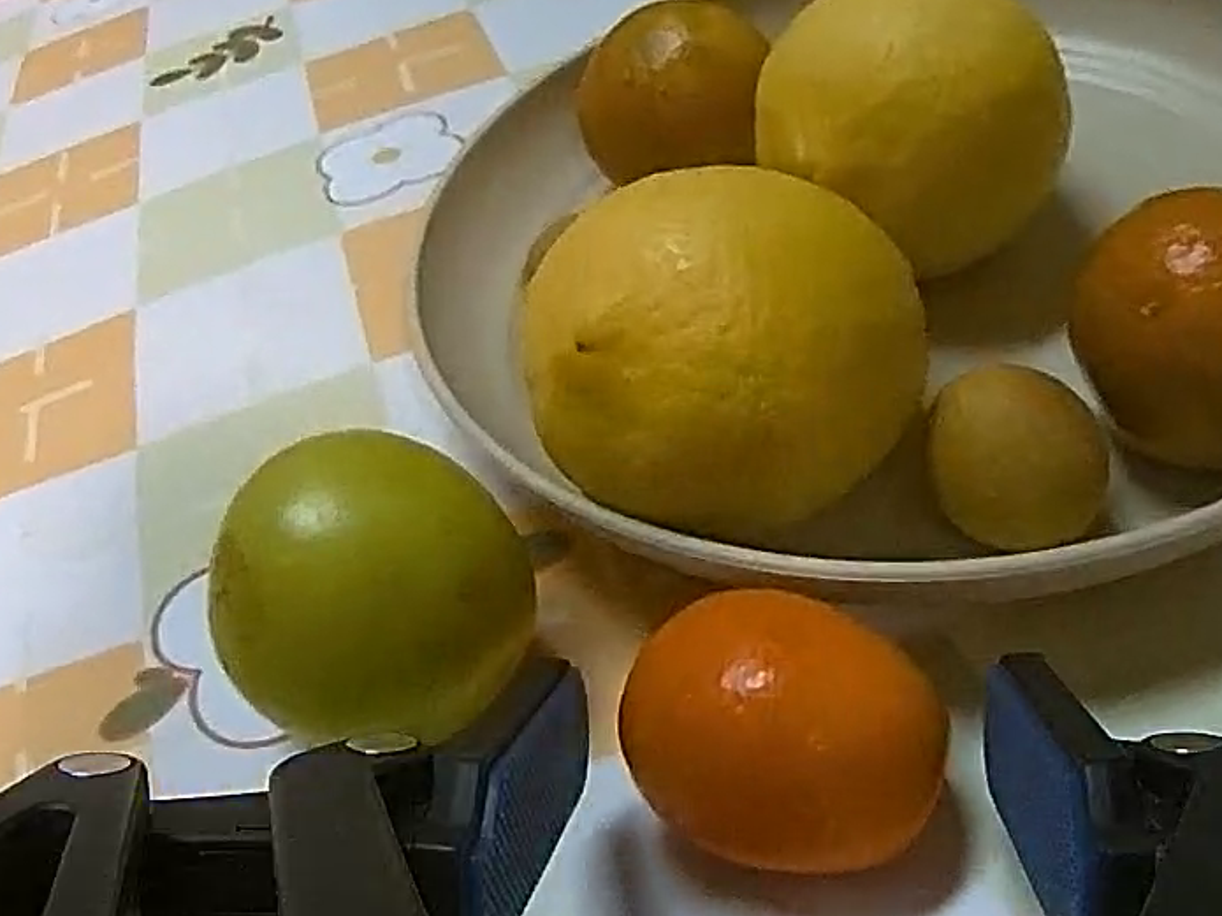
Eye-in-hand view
What's the straight distance from the orange at x=781, y=730 over to the green fruit at x=371, y=588, in cm?
Answer:
Estimated: 5.7 cm.
How wide does the hand have to open to take the orange at x=781, y=730, in cm?
Answer:
Approximately 4.2 cm.
What's the distance between the beige plate at x=1192, y=87 and the small yellow fruit at x=1017, y=452, in cm?
Answer:
Straight line: 13.5 cm.
